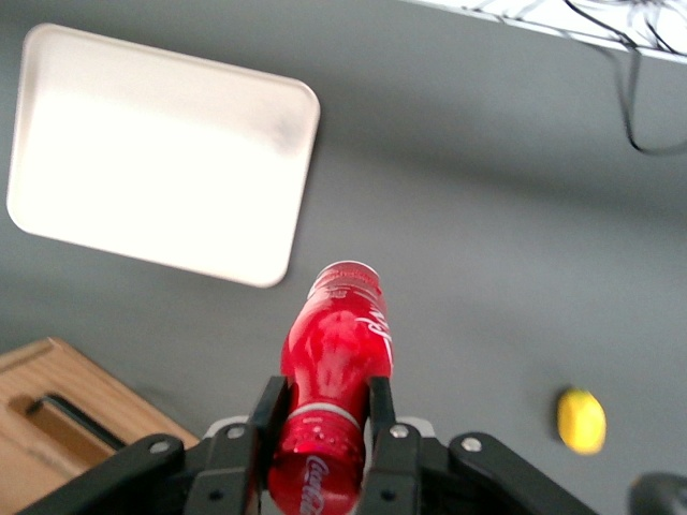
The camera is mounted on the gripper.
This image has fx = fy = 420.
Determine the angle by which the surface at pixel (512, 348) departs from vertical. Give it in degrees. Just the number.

90

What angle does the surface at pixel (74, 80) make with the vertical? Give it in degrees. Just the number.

90

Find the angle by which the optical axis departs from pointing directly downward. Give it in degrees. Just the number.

6

